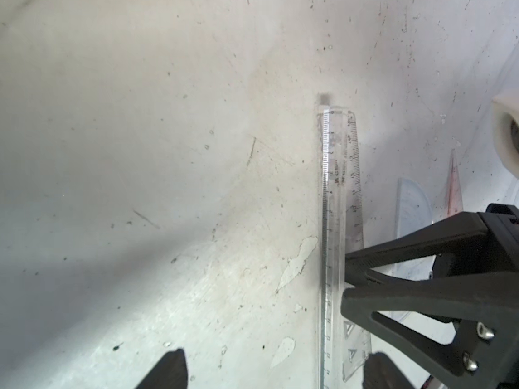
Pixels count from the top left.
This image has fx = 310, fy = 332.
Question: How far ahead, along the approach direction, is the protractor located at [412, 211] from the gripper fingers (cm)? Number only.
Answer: 14.6

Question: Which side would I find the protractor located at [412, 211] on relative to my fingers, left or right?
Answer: right

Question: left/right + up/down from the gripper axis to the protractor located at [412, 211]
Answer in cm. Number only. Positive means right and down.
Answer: [10.4, 2.9]

